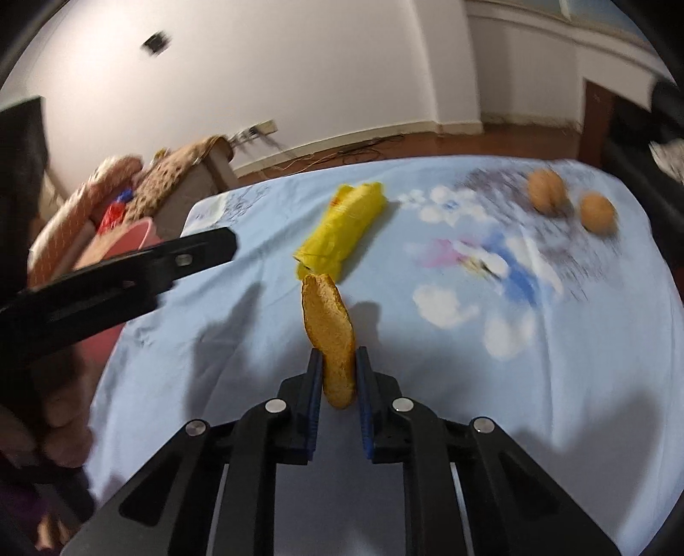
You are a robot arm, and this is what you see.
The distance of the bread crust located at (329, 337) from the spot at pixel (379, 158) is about 1.406 m.
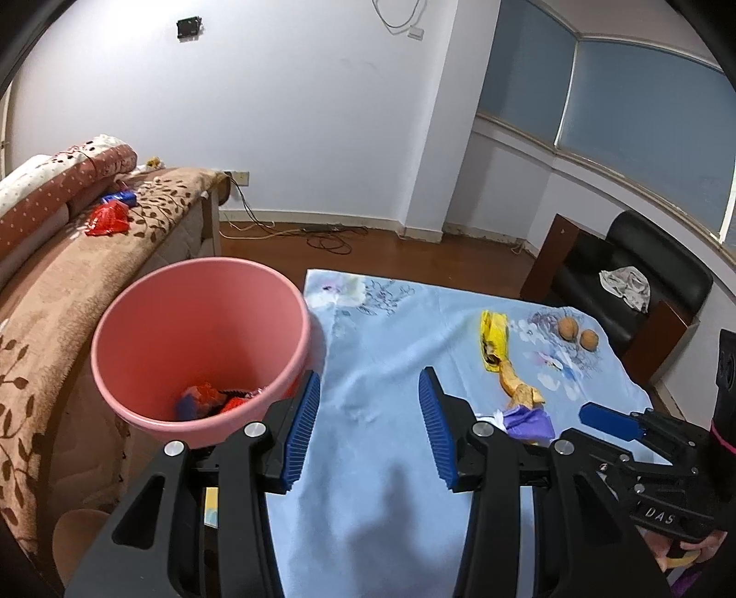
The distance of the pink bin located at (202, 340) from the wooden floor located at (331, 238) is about 1.342 m.
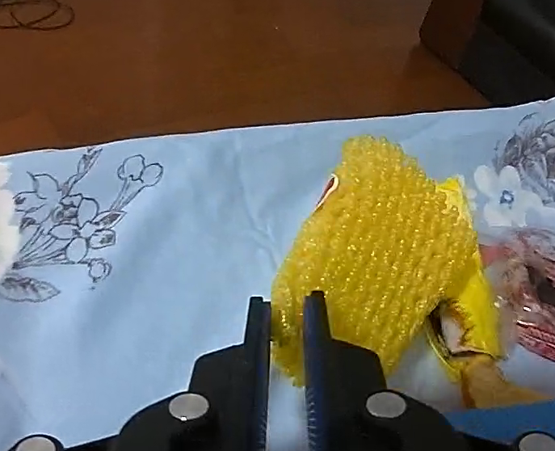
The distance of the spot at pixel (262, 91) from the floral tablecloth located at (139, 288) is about 1.008 m.
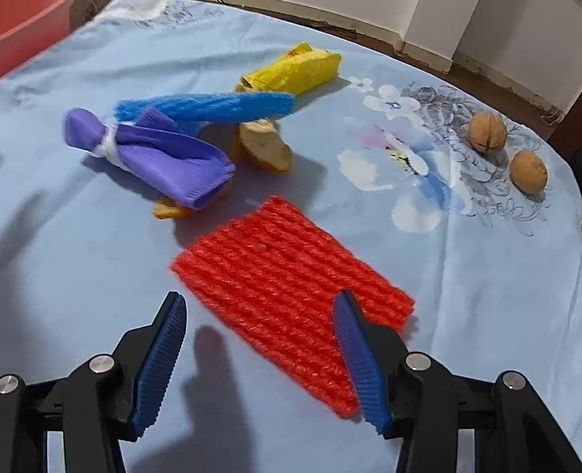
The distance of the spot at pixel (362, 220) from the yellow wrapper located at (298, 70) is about 0.118 m.
